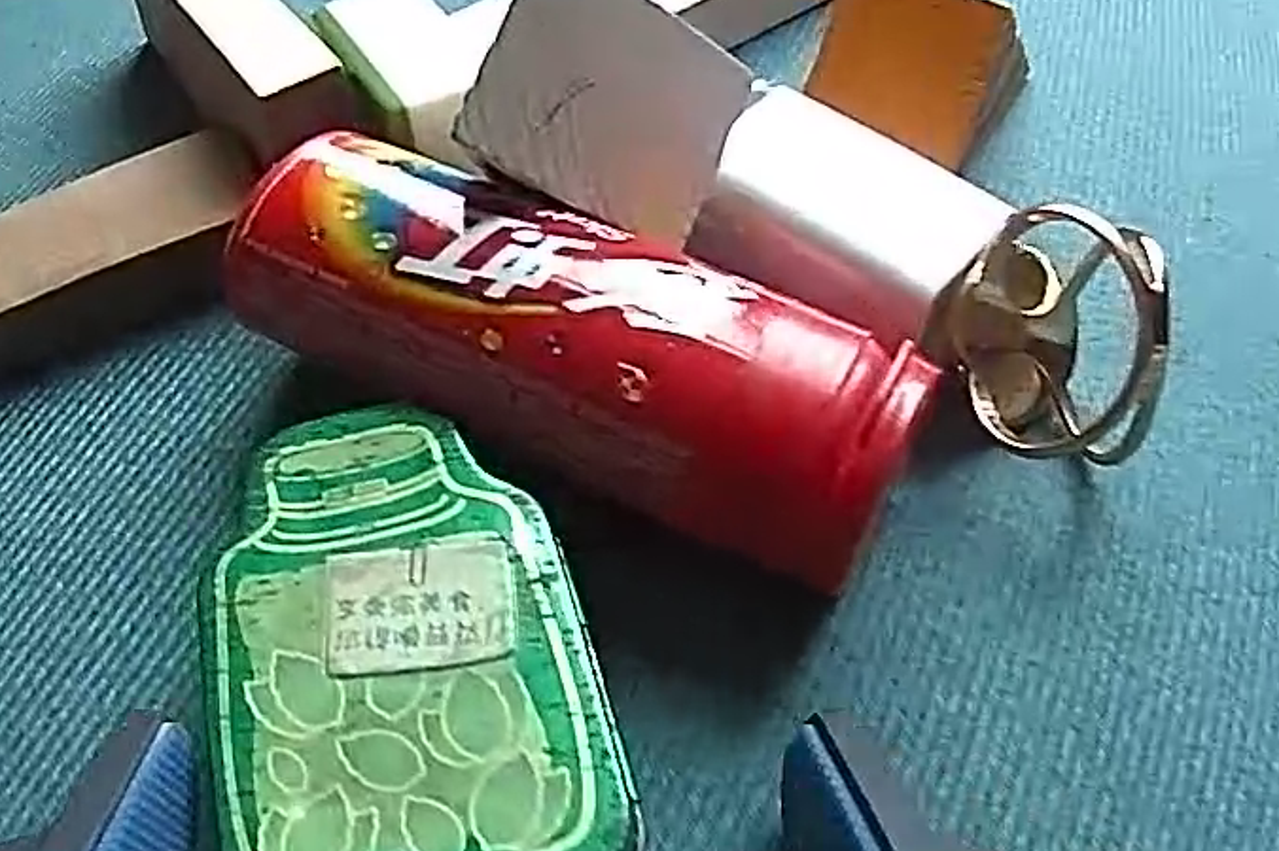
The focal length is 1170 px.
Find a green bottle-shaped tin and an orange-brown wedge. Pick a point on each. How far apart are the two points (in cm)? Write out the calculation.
Green bottle-shaped tin: at (415, 693), depth ≈ 12.0 cm
Orange-brown wedge: at (926, 50), depth ≈ 18.1 cm
Gap in the image plane ≈ 12.2 cm
Depth gap = 18.1 - 12.0 = 6.1 cm
Straight-line distance = sqrt(gap in the image plane^2 + depth gap^2) = sqrt(12.2^2 + 6.1^2) = 13.6 cm
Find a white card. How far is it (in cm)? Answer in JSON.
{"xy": [604, 87], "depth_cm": 14.5}
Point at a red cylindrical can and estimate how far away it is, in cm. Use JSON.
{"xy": [585, 352], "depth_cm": 13.4}
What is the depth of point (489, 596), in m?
0.126
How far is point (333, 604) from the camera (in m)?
0.127
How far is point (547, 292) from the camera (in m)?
0.137
